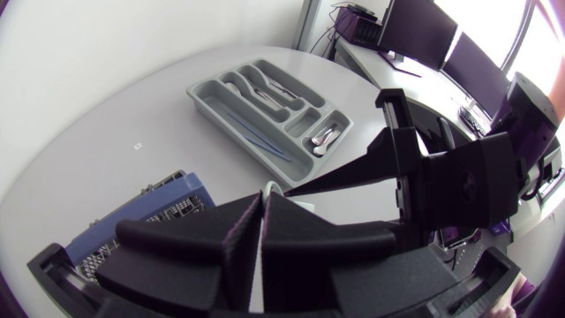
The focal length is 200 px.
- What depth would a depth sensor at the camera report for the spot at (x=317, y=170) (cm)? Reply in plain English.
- Maybe 39.9 centimetres.
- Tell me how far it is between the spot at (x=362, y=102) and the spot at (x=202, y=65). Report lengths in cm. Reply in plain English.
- About 57.9 centimetres, straight-line.
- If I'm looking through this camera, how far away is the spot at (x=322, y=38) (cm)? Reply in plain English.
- That's 129.0 centimetres.
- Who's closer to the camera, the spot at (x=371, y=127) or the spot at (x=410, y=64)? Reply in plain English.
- That would be the spot at (x=371, y=127).
